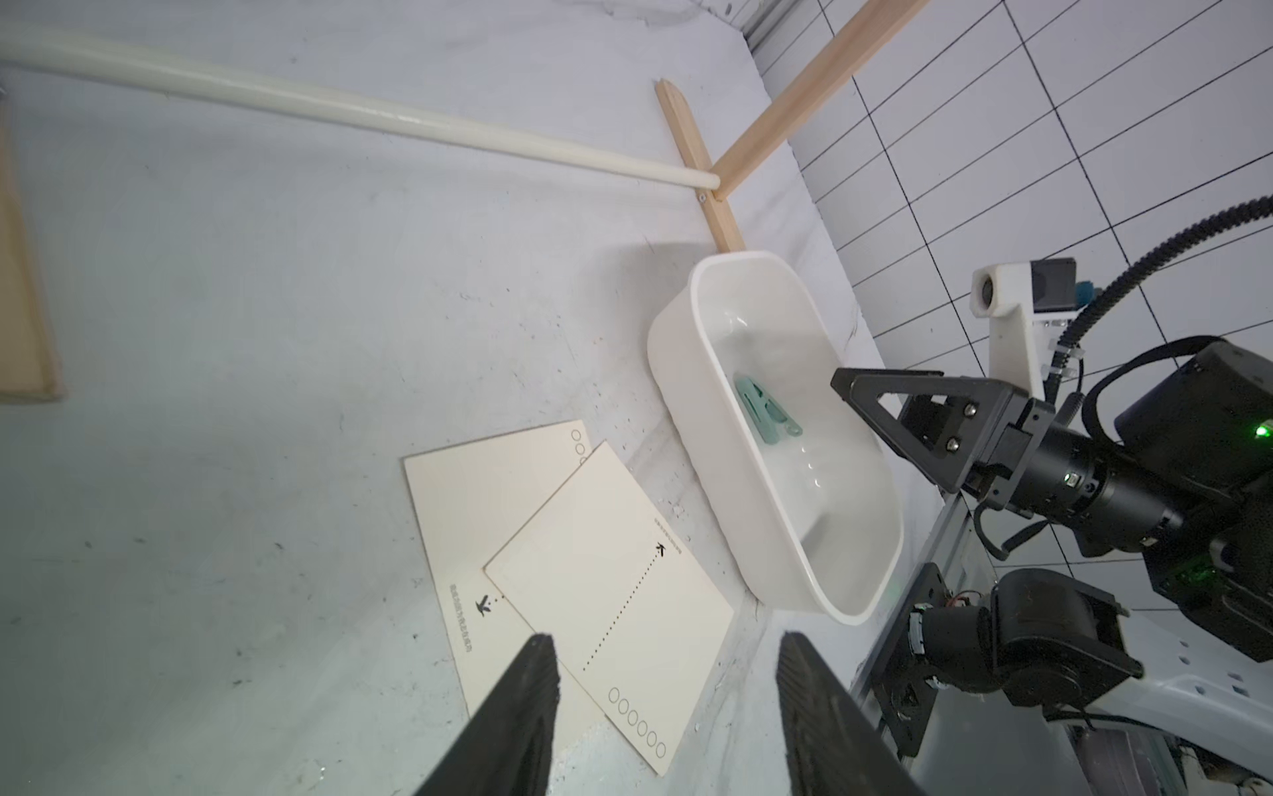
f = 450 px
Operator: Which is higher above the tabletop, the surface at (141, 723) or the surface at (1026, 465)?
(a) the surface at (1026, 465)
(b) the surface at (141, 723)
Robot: a
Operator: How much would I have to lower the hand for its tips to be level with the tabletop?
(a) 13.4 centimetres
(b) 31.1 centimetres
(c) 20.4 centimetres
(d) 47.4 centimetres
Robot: a
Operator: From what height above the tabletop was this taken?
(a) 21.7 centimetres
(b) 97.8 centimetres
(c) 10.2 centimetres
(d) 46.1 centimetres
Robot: a
